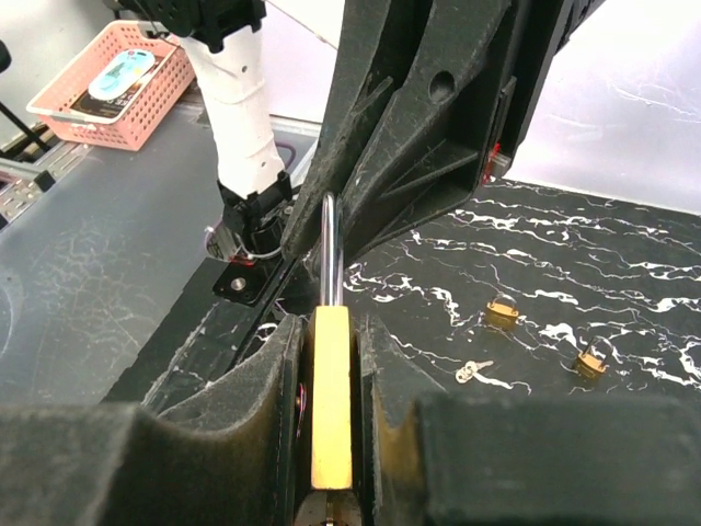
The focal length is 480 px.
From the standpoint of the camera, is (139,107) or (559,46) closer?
(559,46)

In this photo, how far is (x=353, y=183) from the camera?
166mm

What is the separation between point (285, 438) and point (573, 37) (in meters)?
0.668

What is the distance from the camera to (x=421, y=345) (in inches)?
22.56

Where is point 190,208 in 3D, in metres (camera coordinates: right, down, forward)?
(-0.261, -0.088, 0.778)

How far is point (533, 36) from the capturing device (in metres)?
0.158

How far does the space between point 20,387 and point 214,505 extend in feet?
2.239

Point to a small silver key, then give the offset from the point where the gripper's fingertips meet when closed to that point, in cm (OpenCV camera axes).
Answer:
[471,368], offset (14.5, 10.4, 39.8)

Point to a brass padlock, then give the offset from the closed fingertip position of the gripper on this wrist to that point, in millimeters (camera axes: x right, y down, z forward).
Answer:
[331, 407], offset (1, 12, -47)

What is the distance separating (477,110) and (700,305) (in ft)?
1.848

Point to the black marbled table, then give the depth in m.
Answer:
(608, 264), 0.620 m

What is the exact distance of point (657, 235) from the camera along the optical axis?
2.113 feet

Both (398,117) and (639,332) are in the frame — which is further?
(639,332)

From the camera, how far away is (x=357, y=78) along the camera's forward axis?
0.536 ft

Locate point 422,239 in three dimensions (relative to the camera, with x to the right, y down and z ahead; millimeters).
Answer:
(103, -34, 681)

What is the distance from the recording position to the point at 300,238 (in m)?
0.179

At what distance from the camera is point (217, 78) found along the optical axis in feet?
1.463

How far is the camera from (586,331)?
562 millimetres

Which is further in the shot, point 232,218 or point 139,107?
point 139,107

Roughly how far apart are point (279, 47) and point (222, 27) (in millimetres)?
428
